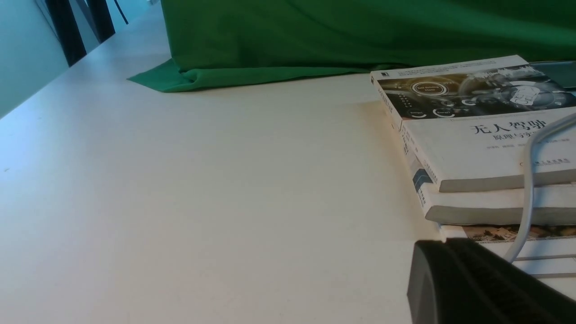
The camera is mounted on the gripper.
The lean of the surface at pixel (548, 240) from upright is 86 degrees.
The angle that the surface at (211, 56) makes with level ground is 85 degrees.
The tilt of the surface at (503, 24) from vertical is 42 degrees.
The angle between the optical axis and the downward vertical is 56 degrees.
